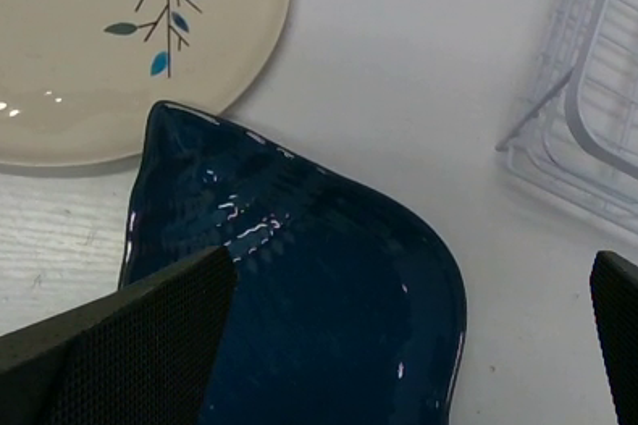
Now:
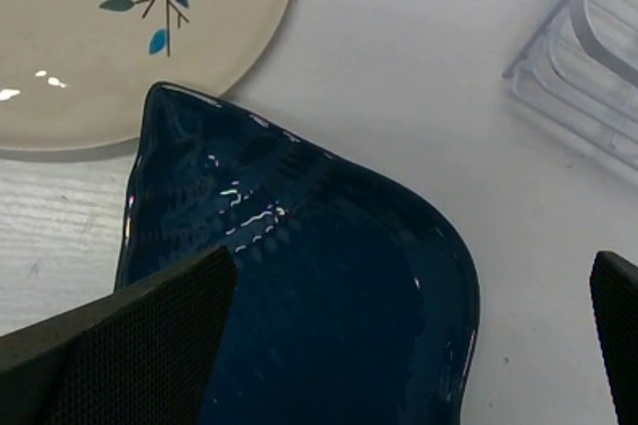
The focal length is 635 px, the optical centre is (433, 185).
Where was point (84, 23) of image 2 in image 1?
[89, 45]
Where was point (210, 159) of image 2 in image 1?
[209, 174]
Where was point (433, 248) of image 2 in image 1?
[421, 258]
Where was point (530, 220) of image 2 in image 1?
[514, 233]
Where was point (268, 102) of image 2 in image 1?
[264, 121]
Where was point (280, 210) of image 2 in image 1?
[275, 223]
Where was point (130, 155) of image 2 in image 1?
[131, 171]
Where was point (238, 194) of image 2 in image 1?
[235, 207]
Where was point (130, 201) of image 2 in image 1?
[131, 214]
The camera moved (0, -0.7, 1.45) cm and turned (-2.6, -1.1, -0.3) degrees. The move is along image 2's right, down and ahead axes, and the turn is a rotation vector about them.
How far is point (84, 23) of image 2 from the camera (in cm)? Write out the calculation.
Same point in image 1: (89, 45)
Lens distortion: small
Corrected for the turn = (89, 45) rotated by (2.6, 1.1, 0.3) degrees = (102, 14)
Parallax in x = 102 - 84 = 18 px
Pixels from centre = 102 - 433 = -331 px
Depth = (focal length × move right - pixels from centre × move ahead) / parallax = (635 × 0 - (-331) × 1.45) / 18 = (0 - (-479.95)) / 18 = 479.95 / 18 = 26.7 cm
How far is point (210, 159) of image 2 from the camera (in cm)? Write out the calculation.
Same point in image 1: (209, 174)
Lens distortion: small
Corrected for the turn = (209, 174) rotated by (2.6, 1.1, 0.3) degrees = (222, 144)
Parallax in y = 144 - 159 = -15 px
Pixels from centre = 144 - 185 = -41 px
Depth = (focal length × move down - pixels from centre × move ahead) / parallax = (635 × (-0.7) - (-41) × 1.45) / (-15) = (-444.5 - (-59.45)) / (-15) = -385.05 / (-15) = 25.7 cm
